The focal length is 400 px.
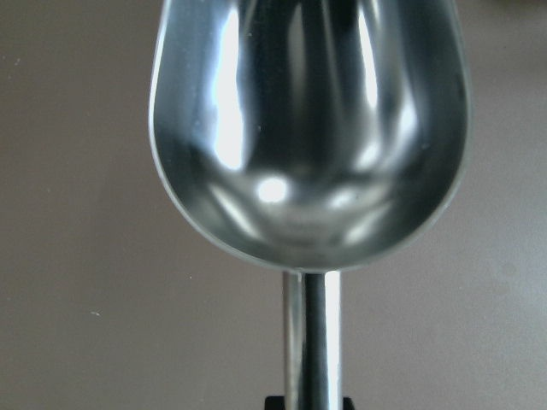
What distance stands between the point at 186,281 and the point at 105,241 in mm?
63

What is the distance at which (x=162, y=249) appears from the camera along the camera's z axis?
28.0cm

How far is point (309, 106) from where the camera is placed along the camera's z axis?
0.515ft

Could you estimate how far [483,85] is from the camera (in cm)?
30.0

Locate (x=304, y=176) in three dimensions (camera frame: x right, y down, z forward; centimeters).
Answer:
(1.2, -1.1, 16.0)

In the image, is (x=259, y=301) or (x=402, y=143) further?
(x=259, y=301)

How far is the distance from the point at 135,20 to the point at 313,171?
0.20 meters

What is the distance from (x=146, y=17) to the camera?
0.897ft

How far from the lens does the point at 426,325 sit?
30.2 centimetres

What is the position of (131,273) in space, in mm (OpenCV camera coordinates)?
(-101, 49, 278)

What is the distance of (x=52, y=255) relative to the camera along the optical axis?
273mm

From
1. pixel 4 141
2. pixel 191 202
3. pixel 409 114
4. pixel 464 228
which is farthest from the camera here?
pixel 464 228

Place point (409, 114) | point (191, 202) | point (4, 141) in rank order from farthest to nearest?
point (4, 141) > point (409, 114) > point (191, 202)

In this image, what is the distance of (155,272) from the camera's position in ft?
0.92

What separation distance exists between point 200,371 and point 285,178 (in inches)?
7.53

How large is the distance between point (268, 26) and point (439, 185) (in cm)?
10.0

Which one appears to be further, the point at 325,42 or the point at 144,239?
the point at 144,239

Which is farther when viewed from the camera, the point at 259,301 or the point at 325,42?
the point at 259,301

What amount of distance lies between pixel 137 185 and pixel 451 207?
23.3 cm

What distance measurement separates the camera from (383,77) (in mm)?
162

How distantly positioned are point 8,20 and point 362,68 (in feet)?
0.82

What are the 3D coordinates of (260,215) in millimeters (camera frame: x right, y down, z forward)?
(-6, 5, 156)

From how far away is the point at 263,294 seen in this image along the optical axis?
288 mm
